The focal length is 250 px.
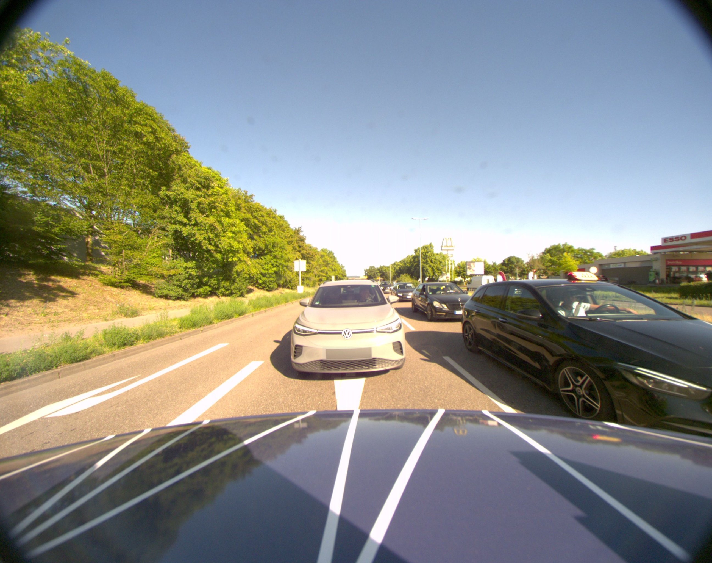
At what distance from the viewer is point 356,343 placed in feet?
11.9

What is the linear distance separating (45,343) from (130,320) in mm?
3866

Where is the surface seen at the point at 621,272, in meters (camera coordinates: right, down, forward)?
(41.94, -1.93, 39.65)

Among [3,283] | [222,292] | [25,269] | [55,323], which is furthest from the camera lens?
[222,292]

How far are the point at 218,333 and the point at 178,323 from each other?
1.92 meters

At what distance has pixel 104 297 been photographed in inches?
461

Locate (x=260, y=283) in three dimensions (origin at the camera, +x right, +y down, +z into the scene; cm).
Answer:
(-1290, -12, 3320)

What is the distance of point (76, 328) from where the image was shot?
861cm

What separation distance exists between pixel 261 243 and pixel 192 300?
1258cm

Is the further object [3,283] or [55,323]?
[3,283]

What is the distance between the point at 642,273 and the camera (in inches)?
1451

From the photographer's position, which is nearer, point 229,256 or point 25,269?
point 25,269

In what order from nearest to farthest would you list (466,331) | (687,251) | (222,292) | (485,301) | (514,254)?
(485,301)
(466,331)
(222,292)
(687,251)
(514,254)

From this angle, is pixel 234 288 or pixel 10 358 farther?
pixel 234 288

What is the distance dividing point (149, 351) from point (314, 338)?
18.4 feet

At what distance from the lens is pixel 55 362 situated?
4.64 metres

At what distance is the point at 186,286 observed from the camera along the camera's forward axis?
14866 mm

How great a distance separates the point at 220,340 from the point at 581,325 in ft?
29.4

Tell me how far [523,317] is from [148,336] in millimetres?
8839

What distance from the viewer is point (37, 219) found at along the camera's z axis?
1054cm

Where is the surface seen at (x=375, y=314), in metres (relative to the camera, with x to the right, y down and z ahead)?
(0.33, 0.55, 4.55)

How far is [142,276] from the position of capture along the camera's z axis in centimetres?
1352

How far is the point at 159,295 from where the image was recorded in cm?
1389
